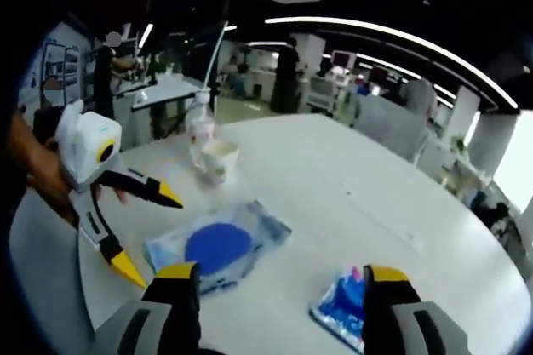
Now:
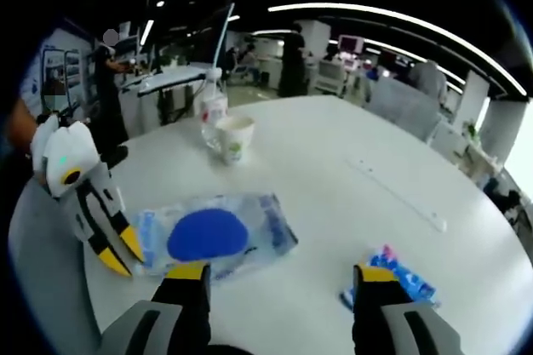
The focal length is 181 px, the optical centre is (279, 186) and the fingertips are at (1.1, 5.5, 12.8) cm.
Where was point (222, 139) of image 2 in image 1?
[208, 162]
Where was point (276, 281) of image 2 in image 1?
[255, 294]
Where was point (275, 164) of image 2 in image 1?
[259, 184]
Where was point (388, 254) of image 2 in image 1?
[356, 276]
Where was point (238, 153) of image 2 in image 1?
[223, 176]
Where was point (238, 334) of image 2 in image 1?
[222, 339]
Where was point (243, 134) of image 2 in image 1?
[228, 159]
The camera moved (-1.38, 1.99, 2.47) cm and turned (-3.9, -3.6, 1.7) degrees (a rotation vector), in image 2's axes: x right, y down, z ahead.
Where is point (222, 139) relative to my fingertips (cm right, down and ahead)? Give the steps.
Same point in image 1: (208, 162)
Lens distortion: too large to triangulate
Estimated depth: about 30.2 cm
Right of the camera: about -10.0 cm
Down from the camera: about -8.4 cm
Offset = (right, down, depth) - fingertips = (-10.0, -8.4, 30.2) - (1.1, 5.5, 12.8) = (-11.1, -13.9, 17.4) cm
Between the fingers? no
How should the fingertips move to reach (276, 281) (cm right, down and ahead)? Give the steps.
Same point in image 1: (255, 294)
Lens distortion: too large to triangulate
Estimated depth: about 19.3 cm
Right of the camera: about -0.3 cm
Down from the camera: about 11.2 cm
Offset = (right, down, depth) - fingertips = (-0.3, 11.2, 19.3) - (1.1, 5.5, 12.8) = (-1.4, 5.7, 6.5) cm
Between the fingers? no
